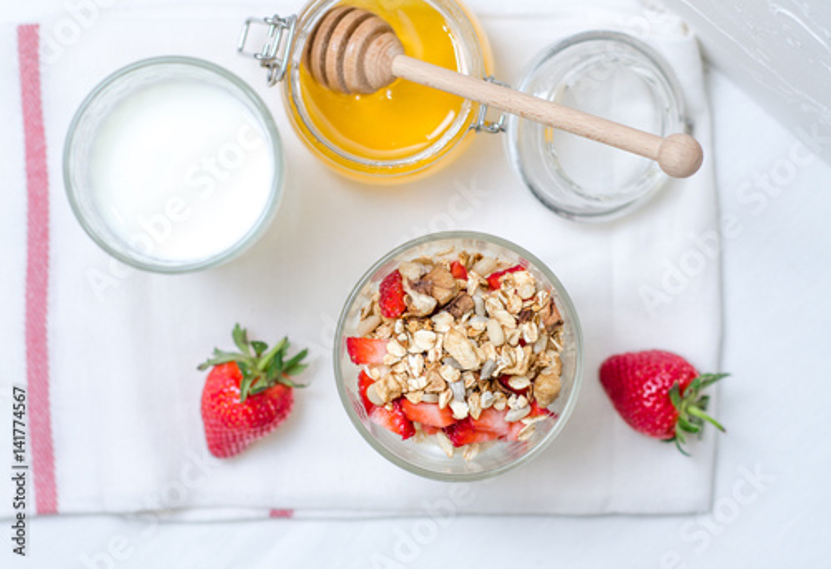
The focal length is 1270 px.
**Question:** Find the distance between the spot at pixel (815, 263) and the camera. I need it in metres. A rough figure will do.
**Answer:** Roughly 0.52 m from the viewpoint.

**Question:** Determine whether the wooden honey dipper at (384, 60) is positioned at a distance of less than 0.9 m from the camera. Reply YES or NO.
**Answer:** YES

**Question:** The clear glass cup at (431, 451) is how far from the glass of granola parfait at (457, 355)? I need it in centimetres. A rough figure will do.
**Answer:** That's roughly 4 cm.

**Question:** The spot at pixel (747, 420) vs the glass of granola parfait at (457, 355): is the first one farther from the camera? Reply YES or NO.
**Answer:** YES

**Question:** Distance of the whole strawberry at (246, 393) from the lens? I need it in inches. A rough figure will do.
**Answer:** 19 in, roughly.

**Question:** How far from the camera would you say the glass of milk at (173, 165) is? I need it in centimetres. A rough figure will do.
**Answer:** About 49 cm from the camera.

